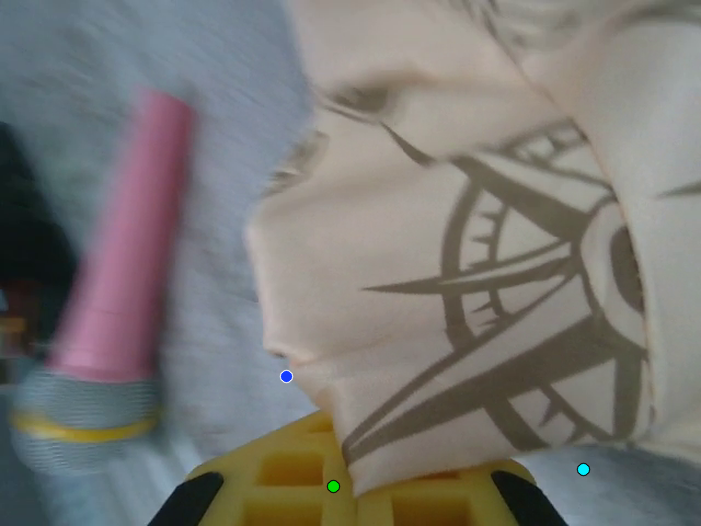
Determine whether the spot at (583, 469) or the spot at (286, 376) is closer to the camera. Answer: The spot at (583, 469).
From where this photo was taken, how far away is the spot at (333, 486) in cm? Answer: About 6.1 centimeters.
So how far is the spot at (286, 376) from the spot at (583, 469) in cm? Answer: About 10.6 centimeters.
